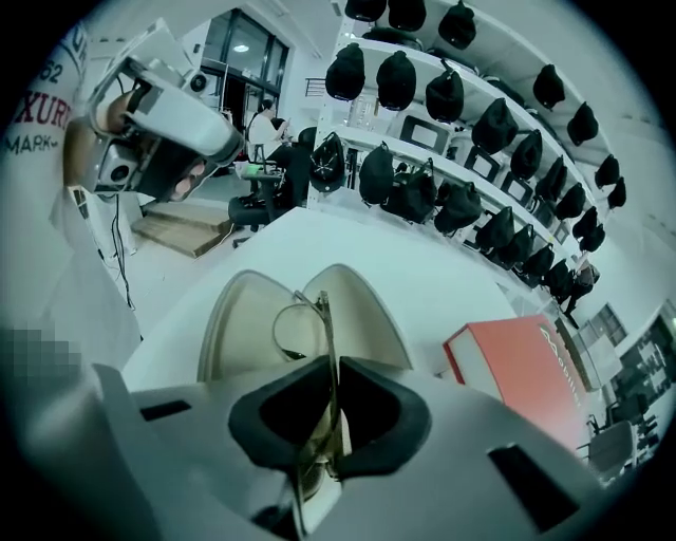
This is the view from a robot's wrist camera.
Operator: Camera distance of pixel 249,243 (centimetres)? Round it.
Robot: 24
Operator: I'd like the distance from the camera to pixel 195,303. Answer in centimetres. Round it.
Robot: 14
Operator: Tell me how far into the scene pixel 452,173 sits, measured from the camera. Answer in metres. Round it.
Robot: 0.51
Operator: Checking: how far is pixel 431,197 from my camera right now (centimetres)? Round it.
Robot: 56
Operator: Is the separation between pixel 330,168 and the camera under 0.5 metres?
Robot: No.
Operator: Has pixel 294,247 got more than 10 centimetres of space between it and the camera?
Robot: Yes.
